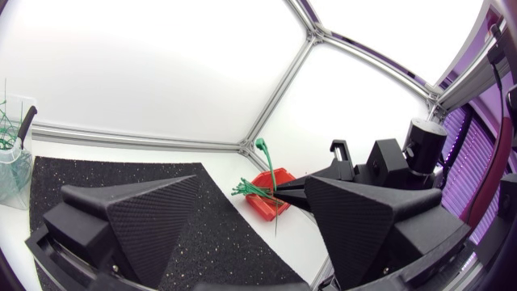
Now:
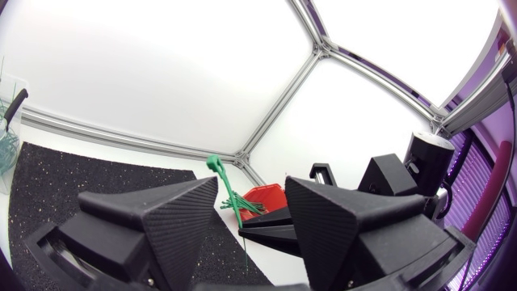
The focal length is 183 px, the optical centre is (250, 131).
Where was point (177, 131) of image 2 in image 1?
[183, 126]
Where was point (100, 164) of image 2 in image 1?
[114, 166]
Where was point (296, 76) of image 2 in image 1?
[293, 63]
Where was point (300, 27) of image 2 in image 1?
[292, 16]
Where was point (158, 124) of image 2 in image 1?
[165, 121]
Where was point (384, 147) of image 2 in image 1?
[382, 127]
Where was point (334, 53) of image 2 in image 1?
[328, 38]
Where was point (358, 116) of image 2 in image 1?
[355, 98]
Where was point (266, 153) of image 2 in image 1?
[269, 139]
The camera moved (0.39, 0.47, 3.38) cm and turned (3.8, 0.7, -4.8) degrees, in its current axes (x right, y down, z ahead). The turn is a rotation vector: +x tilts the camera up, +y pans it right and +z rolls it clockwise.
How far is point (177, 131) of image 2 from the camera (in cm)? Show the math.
Match in image 1: (183, 126)
Lens distortion: small
Corrected for the turn = (183, 126) rotated by (-3.8, -0.7, 4.8) degrees = (181, 132)
Disparity in x = 181 − 177 = 4 px, too small to triangulate
Estimated depth ≈ 66.2 cm
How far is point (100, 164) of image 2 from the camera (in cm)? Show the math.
Match in image 1: (114, 166)
Lens distortion: too large to triangulate
Estimated depth ≈ 36.0 cm
